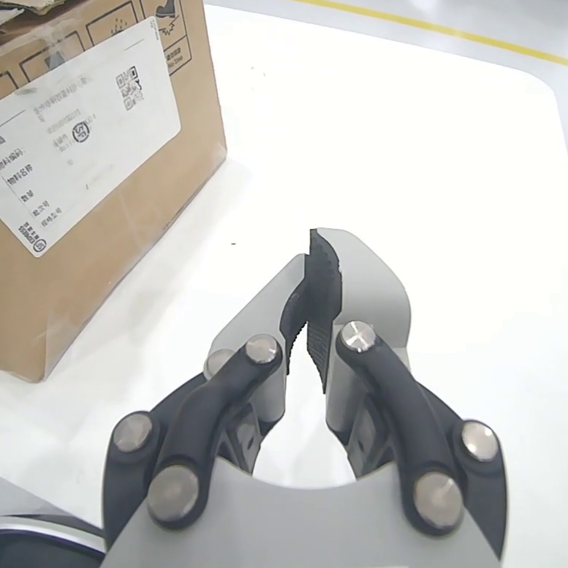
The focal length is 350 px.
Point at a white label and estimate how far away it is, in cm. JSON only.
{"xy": [45, 153], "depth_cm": 16.6}
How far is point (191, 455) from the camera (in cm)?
6.3
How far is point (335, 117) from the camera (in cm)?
38.4
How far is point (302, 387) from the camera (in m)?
0.231
